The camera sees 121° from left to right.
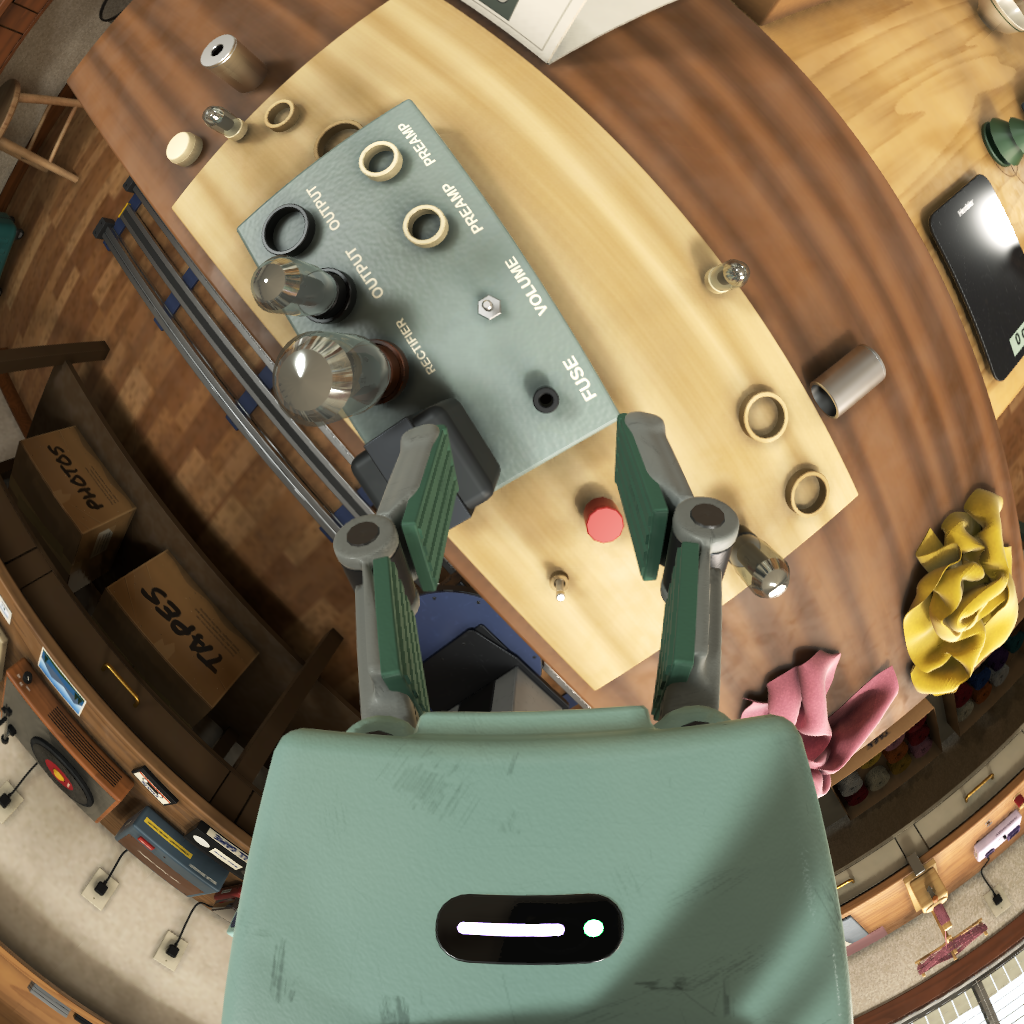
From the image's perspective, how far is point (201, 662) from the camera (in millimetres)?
1063

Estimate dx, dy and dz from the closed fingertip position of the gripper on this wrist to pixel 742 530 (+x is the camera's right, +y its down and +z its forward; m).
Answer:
(0.166, 0.024, 0.198)

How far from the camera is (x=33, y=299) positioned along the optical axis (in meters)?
1.135

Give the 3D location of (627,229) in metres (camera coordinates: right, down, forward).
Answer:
(0.080, -0.197, 0.291)

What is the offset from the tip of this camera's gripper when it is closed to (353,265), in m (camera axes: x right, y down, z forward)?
(-0.107, -0.146, 0.132)

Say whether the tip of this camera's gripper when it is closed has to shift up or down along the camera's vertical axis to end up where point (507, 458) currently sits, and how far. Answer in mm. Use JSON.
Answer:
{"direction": "up", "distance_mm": 24}

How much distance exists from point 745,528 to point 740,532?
0.011 meters

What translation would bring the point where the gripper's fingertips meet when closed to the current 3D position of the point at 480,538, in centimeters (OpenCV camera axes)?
(-3.0, 3.0, 23.1)

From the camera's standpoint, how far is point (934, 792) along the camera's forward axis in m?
1.179

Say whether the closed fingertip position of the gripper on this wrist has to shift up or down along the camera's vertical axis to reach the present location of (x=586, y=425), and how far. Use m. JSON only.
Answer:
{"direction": "up", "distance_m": 0.043}

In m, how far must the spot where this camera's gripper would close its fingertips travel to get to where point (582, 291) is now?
0.226

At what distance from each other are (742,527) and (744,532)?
0.010 m

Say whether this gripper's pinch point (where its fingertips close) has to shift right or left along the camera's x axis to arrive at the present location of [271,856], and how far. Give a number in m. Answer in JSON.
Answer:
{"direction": "left", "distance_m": 0.035}

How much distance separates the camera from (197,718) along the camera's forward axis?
101.9 centimetres

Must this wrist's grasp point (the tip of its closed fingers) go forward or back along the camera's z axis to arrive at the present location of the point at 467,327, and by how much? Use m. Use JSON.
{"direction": "forward", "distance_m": 0.142}

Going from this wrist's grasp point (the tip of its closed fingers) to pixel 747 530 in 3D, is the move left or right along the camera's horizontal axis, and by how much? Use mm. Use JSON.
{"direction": "right", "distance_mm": 171}

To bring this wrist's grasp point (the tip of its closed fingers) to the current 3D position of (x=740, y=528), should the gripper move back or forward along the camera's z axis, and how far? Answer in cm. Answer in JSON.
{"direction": "forward", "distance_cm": 20.3}

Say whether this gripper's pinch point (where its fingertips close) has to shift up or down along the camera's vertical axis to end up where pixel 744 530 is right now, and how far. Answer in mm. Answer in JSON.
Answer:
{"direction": "down", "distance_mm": 24}

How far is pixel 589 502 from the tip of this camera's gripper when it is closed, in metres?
0.221
